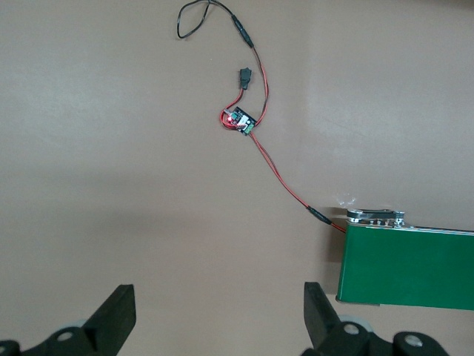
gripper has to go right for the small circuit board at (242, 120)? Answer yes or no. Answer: yes
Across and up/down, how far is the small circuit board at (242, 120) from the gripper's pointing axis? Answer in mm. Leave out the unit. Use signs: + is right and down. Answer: [16, -144]
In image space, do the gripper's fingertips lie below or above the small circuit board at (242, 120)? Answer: below
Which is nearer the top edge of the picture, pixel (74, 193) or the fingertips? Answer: pixel (74, 193)
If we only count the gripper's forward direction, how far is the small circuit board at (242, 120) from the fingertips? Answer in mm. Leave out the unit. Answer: 401
